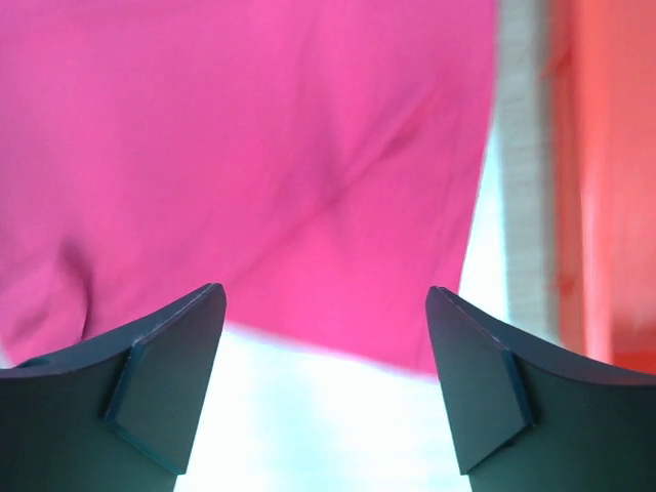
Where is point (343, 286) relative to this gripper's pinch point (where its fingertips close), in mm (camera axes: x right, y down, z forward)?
(14, 14, 165)

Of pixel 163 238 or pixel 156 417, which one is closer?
pixel 156 417

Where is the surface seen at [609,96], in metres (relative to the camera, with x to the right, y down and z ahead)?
(0.193, -0.102, 0.274)

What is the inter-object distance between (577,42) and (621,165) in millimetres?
96

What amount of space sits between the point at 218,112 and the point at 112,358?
263 mm

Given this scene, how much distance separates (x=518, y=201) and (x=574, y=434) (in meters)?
0.260

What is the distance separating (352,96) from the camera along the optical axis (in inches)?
11.55

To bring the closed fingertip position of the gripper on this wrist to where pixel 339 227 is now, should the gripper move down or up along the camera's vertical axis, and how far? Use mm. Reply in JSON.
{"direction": "up", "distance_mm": 32}

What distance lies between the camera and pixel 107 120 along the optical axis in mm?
315

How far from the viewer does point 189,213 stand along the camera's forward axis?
1.047ft

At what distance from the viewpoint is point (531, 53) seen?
0.908 feet

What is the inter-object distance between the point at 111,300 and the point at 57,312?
0.173ft

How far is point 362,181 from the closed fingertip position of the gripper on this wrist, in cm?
16.8

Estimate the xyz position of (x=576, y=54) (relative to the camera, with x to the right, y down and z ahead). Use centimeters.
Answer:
(14.9, -11.5, 24.0)

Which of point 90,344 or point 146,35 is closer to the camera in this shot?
point 90,344

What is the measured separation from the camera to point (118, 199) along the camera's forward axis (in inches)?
12.74

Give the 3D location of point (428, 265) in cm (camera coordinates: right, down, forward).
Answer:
(7.5, 1.6, 30.5)

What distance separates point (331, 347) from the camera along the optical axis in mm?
324

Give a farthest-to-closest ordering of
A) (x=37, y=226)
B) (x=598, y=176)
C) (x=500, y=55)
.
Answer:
(x=37, y=226) → (x=500, y=55) → (x=598, y=176)

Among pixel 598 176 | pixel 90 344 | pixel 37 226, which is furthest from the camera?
pixel 37 226

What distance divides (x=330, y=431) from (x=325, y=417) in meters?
0.013

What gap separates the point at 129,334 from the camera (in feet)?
0.305

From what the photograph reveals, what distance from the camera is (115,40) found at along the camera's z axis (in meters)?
0.305

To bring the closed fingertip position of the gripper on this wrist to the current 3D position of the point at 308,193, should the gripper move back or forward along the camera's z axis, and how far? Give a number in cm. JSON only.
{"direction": "forward", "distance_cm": 15.8}

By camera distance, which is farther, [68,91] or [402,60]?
[68,91]

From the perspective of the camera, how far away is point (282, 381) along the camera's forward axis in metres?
0.333

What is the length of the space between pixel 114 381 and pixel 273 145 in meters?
0.250
